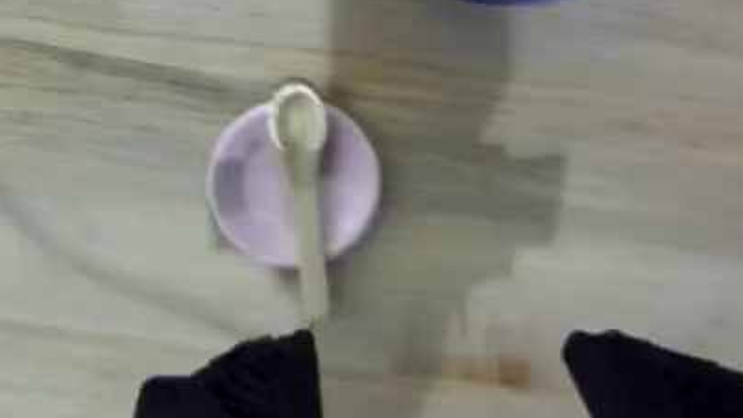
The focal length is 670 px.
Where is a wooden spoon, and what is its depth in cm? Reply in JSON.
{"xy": [302, 180], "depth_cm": 30.1}
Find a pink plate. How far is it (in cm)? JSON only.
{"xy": [254, 193], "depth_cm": 31.5}
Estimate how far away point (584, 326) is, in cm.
35.5
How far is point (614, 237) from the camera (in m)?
0.336
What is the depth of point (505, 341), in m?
0.357
